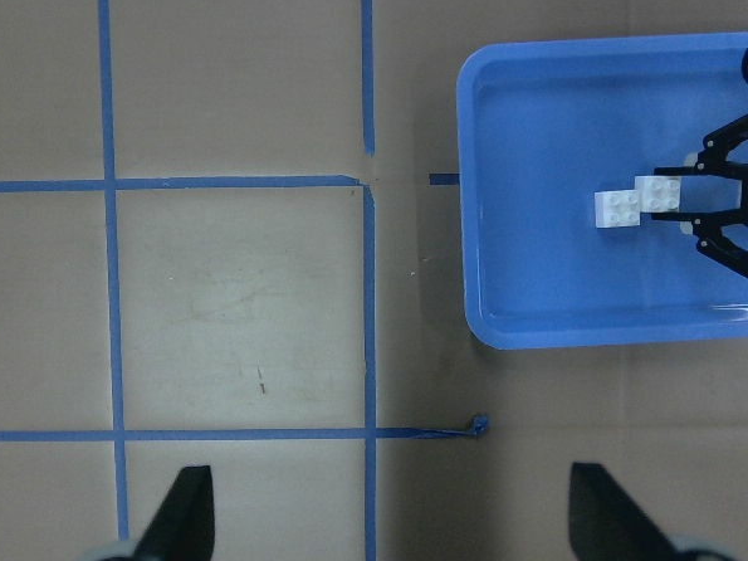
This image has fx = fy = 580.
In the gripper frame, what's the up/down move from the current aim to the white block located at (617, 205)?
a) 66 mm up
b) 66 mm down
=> a
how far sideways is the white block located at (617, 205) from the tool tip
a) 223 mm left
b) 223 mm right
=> b
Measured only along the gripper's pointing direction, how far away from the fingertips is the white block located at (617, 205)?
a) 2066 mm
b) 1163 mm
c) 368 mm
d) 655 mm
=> c
